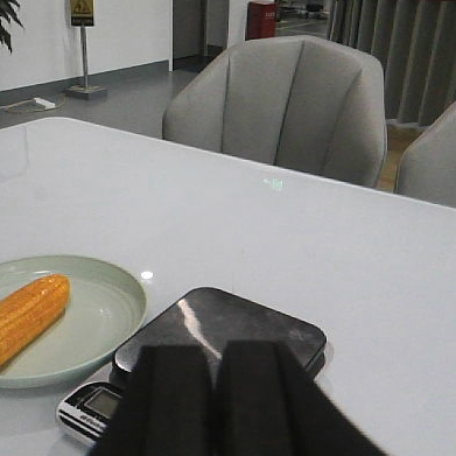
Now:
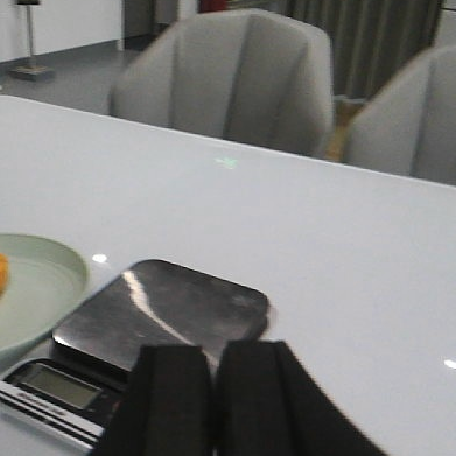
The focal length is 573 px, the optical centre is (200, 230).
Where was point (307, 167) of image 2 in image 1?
[359, 196]
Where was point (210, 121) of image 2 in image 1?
[261, 147]
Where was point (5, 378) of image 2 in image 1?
[68, 400]
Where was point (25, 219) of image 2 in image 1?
[83, 241]
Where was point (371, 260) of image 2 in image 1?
[426, 296]
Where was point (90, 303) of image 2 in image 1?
[147, 329]
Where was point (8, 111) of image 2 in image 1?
[67, 133]
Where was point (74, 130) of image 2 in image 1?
[129, 153]
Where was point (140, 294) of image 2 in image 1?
[196, 322]
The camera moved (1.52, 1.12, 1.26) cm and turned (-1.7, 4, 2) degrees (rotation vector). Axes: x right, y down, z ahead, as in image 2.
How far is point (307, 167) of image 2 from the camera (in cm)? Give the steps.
Match in image 1: (359, 196)
Lens distortion: small
With the camera's turn undone = (359, 196) rotated by (1.7, -4, -2) degrees = (315, 175)
Shift in x = 315 - 307 = 8 px, too small to triangulate
Estimated depth ≈ 86.8 cm
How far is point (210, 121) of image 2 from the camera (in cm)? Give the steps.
Match in image 1: (261, 147)
Lens distortion: small
With the camera's turn undone = (261, 147) rotated by (1.7, -4, -2) degrees = (218, 129)
Shift in x = 218 - 210 = 8 px, too small to triangulate
Estimated depth ≈ 126.4 cm
